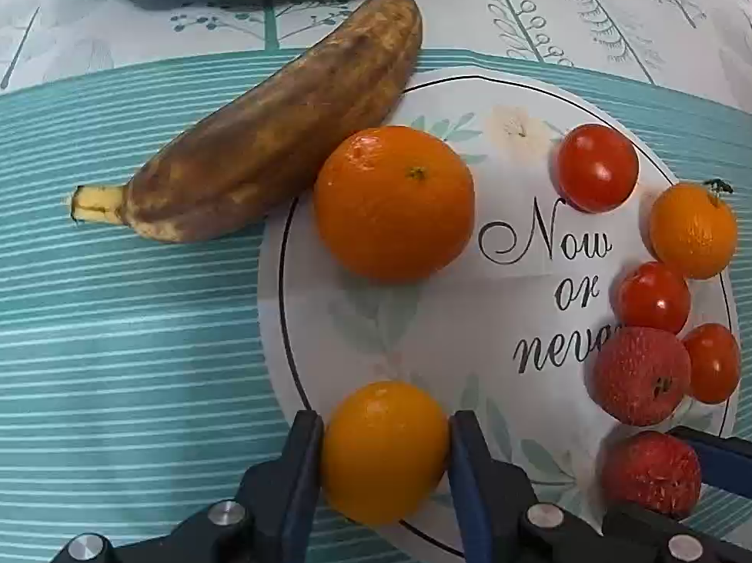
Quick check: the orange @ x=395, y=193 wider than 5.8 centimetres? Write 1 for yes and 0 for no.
0

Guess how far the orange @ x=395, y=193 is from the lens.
About 117 millimetres.

